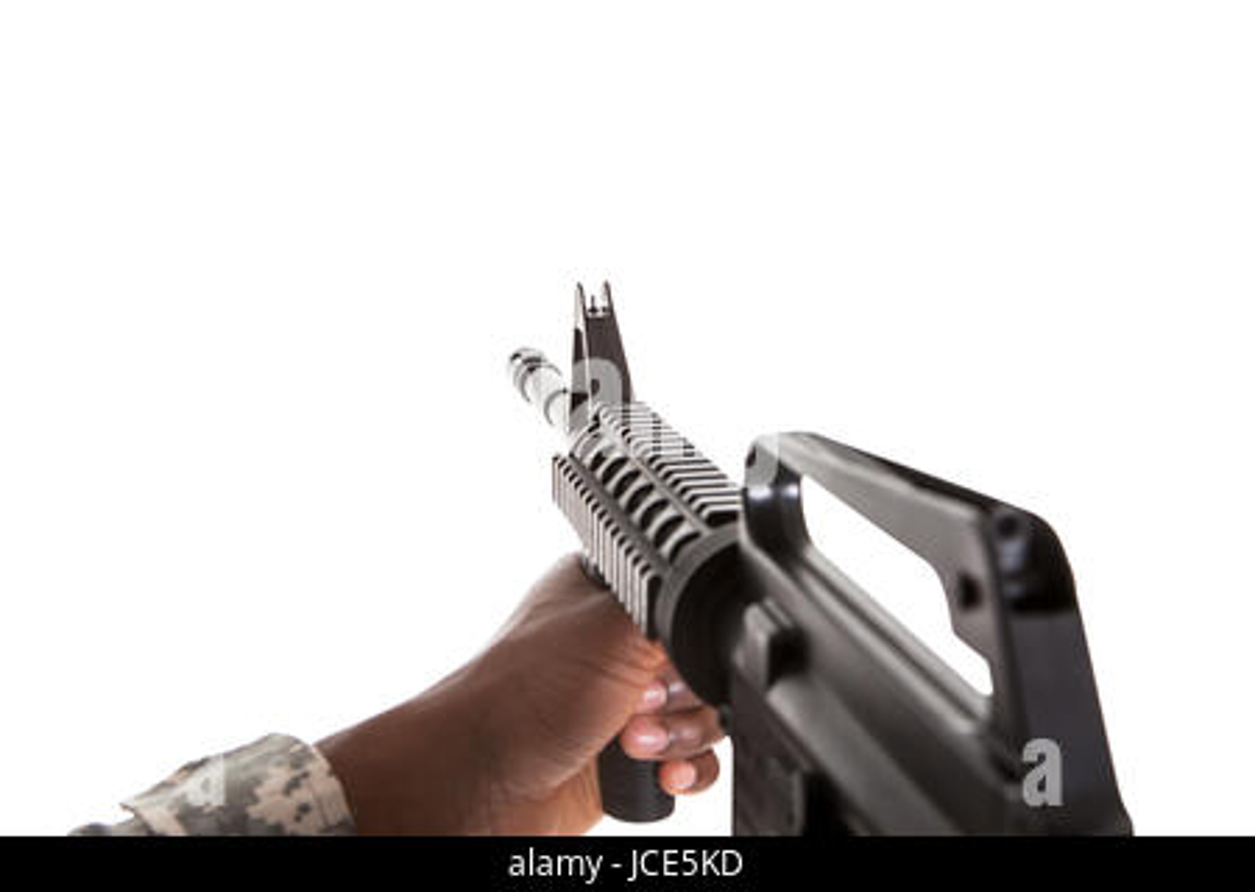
**Question:** What's the depth to the black rifle @ (824, 631)? Use cm.
**Answer:** Around 71.7 centimetres.

